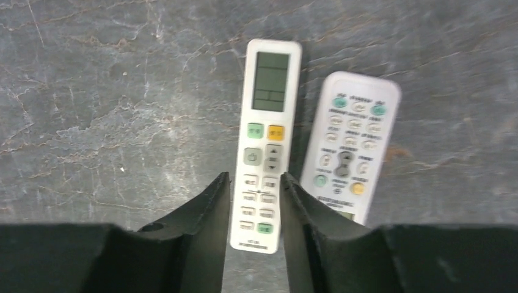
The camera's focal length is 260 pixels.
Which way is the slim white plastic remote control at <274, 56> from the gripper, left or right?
Right
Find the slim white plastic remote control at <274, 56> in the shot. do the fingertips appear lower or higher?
Lower
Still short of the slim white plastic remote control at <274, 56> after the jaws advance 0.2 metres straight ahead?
No
